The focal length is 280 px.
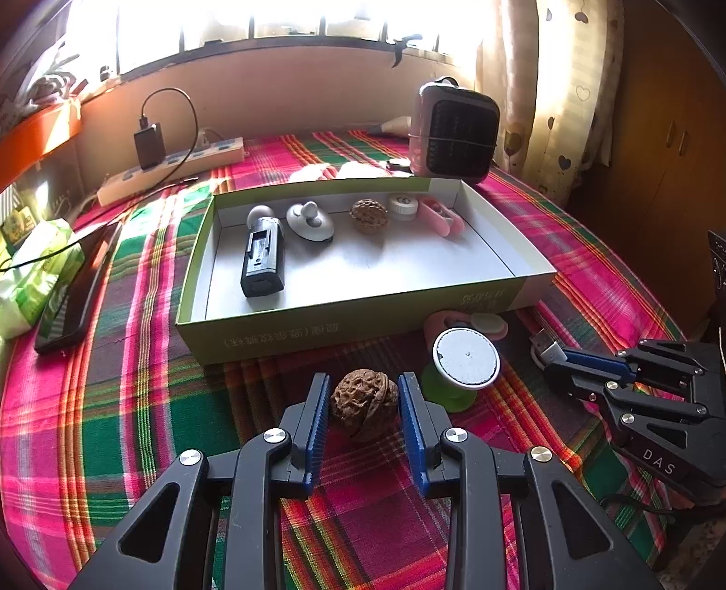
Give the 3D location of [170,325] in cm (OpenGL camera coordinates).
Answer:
(-12.6, -1.9, -15.5)

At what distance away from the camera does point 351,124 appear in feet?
1.773

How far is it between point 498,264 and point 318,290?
0.153 metres

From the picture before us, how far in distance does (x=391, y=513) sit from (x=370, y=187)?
245 millimetres

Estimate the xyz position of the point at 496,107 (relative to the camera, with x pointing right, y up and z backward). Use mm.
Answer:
(166, 239, -272)

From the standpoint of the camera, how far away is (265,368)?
14.3cm

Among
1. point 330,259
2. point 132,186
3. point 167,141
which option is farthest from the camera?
point 167,141

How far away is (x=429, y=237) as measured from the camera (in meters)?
0.241

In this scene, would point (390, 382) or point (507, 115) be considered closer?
point (390, 382)

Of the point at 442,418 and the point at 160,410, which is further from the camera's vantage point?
the point at 160,410

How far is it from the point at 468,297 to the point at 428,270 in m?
0.058

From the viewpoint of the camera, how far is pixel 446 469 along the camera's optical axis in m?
0.065

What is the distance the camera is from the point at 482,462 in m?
0.062

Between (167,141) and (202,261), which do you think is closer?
(202,261)

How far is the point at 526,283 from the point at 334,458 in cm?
15.6

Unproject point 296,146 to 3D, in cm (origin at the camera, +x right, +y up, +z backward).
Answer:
(-11.2, 25.3, -42.7)

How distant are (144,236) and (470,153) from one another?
384mm

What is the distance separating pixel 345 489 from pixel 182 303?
0.389 ft

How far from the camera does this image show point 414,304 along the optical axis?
147 millimetres

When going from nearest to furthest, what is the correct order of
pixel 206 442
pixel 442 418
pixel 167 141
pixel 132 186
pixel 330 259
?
1. pixel 442 418
2. pixel 206 442
3. pixel 330 259
4. pixel 132 186
5. pixel 167 141

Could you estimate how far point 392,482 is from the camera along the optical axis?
0.351 ft

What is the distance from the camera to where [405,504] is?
0.327 ft

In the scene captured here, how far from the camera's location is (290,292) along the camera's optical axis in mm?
181
